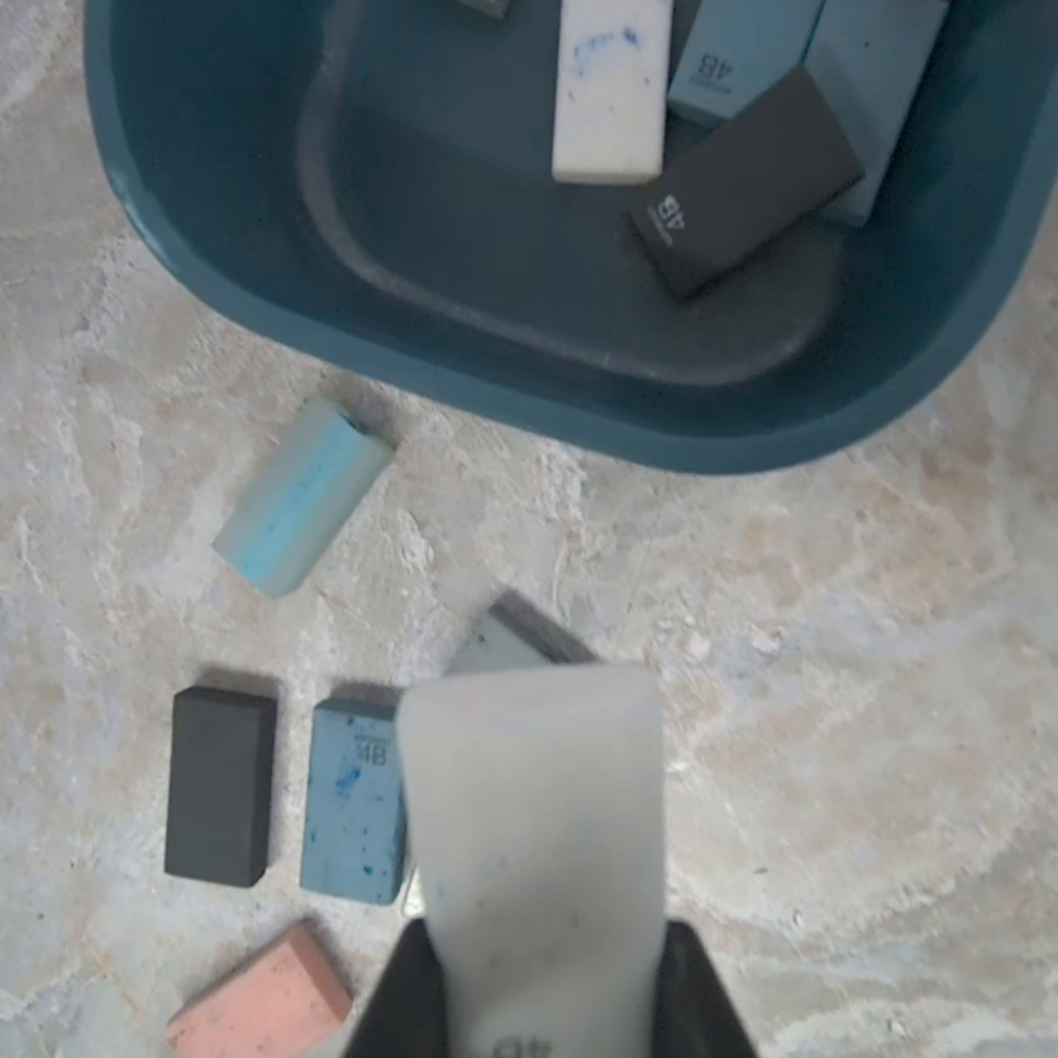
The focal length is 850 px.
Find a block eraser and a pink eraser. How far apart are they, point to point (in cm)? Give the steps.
Block eraser: pixel (220, 781), depth ≈ 21.7 cm
Pink eraser: pixel (279, 1008), depth ≈ 21.8 cm
Difference across the image ≈ 5.6 cm
Depth difference = 21.8 - 21.7 = 0.1 cm
Distance = sqrt(difference across the image^2 + depth difference^2) = sqrt(5.6^2 + 0.1^2) = 5.6 cm
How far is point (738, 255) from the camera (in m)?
0.183
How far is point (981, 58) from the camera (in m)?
0.157
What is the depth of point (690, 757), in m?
0.209
